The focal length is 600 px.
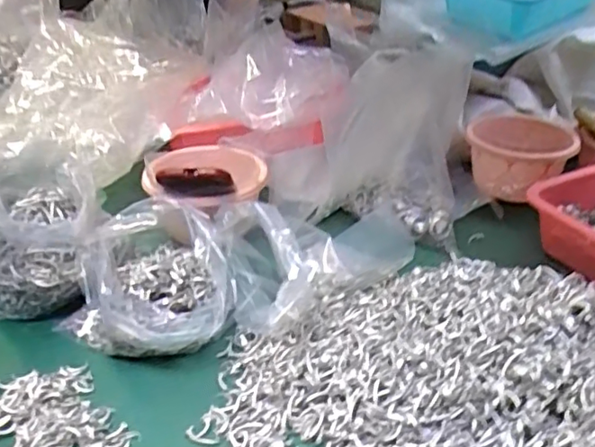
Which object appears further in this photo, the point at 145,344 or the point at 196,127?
the point at 196,127

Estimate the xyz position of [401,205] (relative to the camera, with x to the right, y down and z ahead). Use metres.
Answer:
(0.131, -0.023, 0.760)

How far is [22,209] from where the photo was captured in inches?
23.53

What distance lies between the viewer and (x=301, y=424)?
50.0 cm

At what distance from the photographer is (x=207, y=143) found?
2.627 ft

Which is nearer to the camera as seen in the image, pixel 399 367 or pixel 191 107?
pixel 399 367

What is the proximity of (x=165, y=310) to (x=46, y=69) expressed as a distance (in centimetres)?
52.5

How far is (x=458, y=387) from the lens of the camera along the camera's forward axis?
0.479 metres

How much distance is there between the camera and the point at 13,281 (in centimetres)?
59.3

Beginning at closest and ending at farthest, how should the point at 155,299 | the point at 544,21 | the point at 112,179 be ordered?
the point at 155,299 → the point at 112,179 → the point at 544,21

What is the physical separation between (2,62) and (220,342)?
0.785 metres

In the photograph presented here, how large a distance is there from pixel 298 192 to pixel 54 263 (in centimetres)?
36.5

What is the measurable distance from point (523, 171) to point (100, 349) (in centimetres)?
56.1

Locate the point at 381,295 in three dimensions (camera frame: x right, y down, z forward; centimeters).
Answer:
(8.5, 7.3, 60.7)

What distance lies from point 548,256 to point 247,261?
1.186 ft

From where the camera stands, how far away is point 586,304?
0.535 meters

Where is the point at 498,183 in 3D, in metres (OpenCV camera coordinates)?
(0.279, -0.055, 0.833)

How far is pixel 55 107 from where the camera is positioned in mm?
859

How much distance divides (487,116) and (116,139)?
525mm

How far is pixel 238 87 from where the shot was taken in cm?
85.7

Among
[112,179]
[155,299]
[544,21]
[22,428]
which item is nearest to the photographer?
[22,428]

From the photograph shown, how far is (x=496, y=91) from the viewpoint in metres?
0.880

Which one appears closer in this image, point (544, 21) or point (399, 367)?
point (399, 367)
